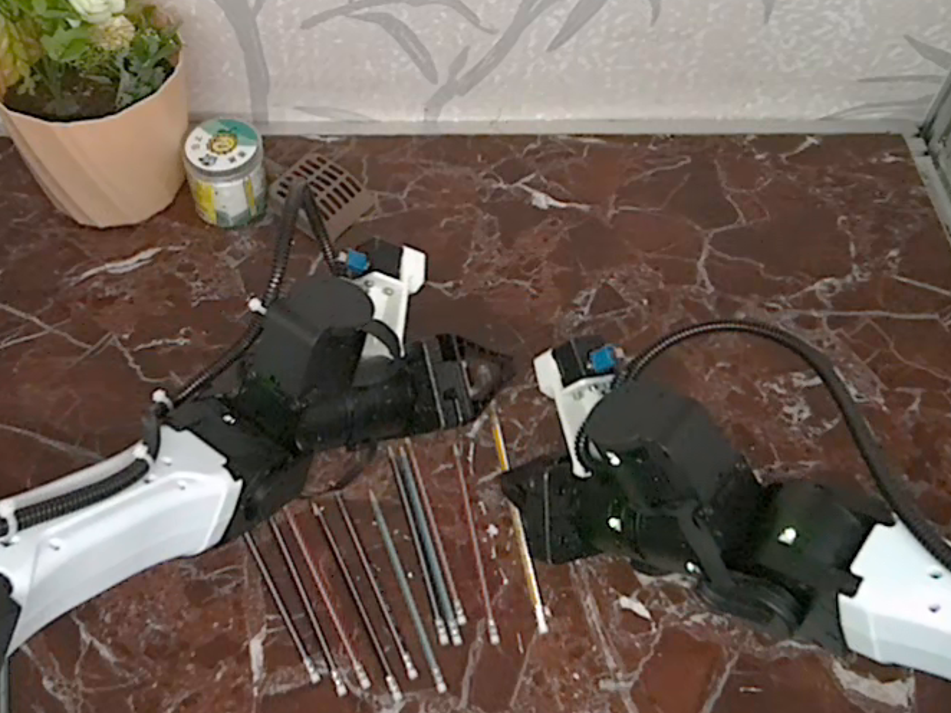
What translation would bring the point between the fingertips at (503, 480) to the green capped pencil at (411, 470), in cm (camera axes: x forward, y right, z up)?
15.0, -6.7, -2.8
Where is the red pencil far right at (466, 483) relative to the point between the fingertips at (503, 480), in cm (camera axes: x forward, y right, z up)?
14.5, -1.8, -3.8
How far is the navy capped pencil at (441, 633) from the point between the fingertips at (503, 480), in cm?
15.7
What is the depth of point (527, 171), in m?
1.196
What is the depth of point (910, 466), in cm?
96.6
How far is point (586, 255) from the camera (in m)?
1.124
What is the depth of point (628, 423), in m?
0.616
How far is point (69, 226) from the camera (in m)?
1.141
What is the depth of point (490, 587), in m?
0.890
